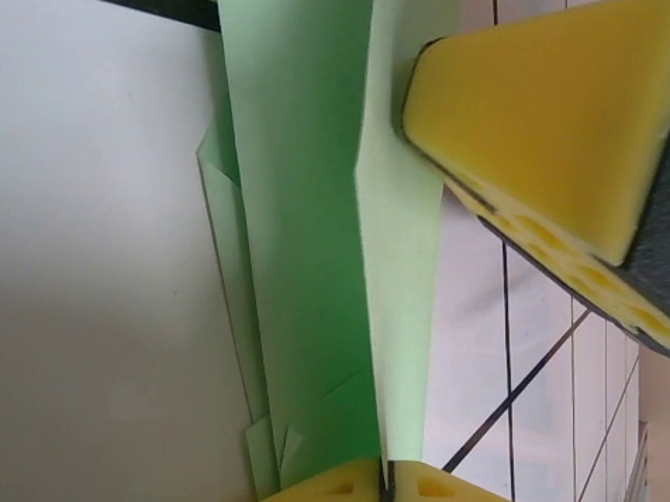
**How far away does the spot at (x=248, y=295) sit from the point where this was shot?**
Roughly 8.6 cm.

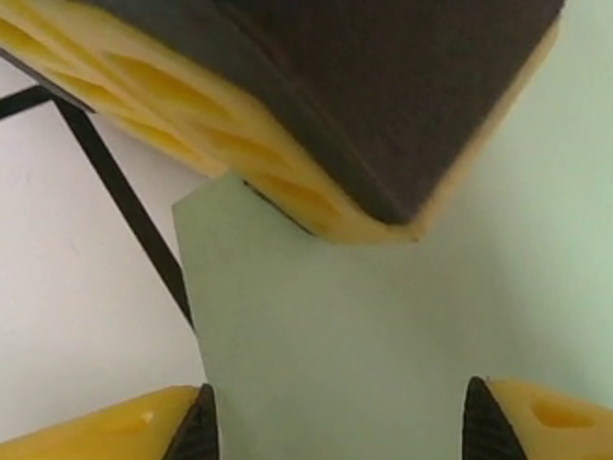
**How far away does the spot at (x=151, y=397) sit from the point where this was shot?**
Roughly 8.8 cm.

